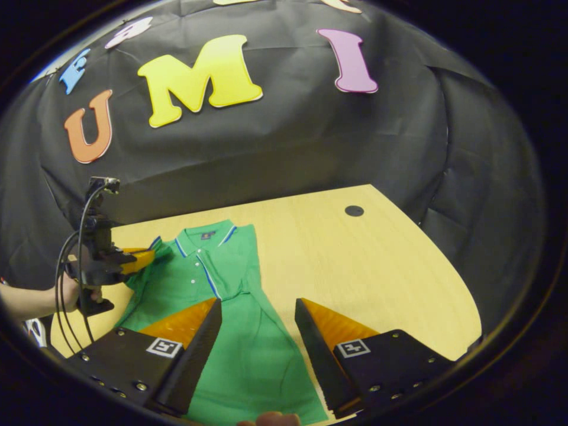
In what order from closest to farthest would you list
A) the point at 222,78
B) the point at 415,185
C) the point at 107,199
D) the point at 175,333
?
the point at 175,333 → the point at 222,78 → the point at 107,199 → the point at 415,185

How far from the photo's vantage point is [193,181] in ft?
1.794

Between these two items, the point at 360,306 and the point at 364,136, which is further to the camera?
the point at 364,136

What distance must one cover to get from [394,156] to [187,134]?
2.271 ft

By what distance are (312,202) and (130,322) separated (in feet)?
2.004

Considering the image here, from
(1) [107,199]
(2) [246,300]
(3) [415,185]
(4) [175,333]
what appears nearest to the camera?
(4) [175,333]

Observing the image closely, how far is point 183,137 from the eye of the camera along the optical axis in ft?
1.502

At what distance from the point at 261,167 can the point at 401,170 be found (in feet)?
1.731

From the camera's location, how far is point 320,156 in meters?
0.566

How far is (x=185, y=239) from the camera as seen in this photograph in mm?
473

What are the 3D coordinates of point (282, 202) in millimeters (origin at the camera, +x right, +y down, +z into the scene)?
(-4, -38, 612)

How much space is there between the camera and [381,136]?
21.03 inches

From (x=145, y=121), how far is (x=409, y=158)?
91.8 cm

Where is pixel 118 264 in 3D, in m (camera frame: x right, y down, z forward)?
(-0.255, 0.091, 0.203)

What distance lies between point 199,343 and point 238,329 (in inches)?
8.74

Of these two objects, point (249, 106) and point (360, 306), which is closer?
point (360, 306)

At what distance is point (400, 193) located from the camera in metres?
0.679

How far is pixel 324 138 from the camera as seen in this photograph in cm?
52.8

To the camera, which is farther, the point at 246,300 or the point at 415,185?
the point at 415,185

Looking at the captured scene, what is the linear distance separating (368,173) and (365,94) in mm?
313

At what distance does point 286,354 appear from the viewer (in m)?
0.208

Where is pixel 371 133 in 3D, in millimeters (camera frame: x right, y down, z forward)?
(296, -292, 527)

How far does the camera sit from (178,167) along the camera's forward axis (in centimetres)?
50.8
